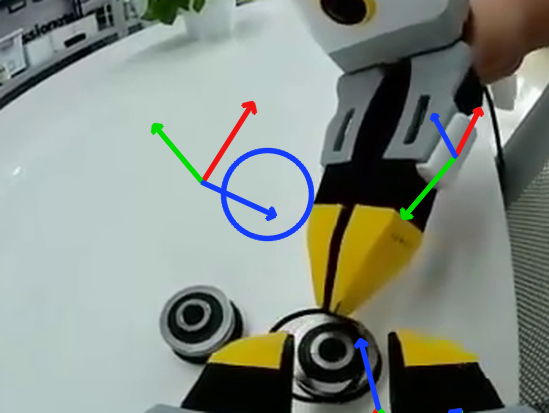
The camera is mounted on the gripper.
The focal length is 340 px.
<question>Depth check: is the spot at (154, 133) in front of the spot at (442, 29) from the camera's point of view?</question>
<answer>No.</answer>
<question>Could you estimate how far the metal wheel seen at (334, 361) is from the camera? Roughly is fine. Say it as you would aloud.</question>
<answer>One hundred thirty-five millimetres.</answer>
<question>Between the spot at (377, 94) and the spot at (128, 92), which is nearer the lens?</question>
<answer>The spot at (377, 94).</answer>
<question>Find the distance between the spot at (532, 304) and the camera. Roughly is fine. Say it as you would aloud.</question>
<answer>One hundred sixty-four millimetres.</answer>
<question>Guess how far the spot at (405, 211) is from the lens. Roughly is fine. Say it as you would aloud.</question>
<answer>One hundred twenty-two millimetres.</answer>
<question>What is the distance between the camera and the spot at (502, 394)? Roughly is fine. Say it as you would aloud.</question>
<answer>One hundred sixteen millimetres.</answer>
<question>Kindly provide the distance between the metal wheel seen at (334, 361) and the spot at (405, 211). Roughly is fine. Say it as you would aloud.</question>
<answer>Seventy-three millimetres.</answer>
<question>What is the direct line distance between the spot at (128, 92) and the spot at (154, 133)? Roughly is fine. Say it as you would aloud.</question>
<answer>Two hundred sixteen millimetres.</answer>
